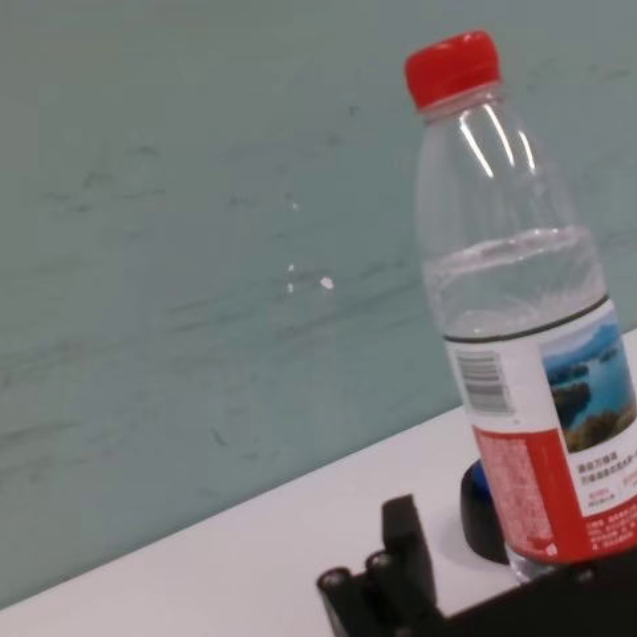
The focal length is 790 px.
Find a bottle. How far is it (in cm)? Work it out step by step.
Position in the image: (512, 271)
Opposite edges: (437, 325), (602, 274)
Span in pixels = sqrt((602 - 437)**2 + (325 - 274)**2) = 173 px
Actual span ~ 6.2 cm
Depth = focal length * actual span / span in pixels = 790 * 6.2 / 173 = 28.3 cm
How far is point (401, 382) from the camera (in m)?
0.59
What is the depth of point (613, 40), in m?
0.64
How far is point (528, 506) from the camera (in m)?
0.30
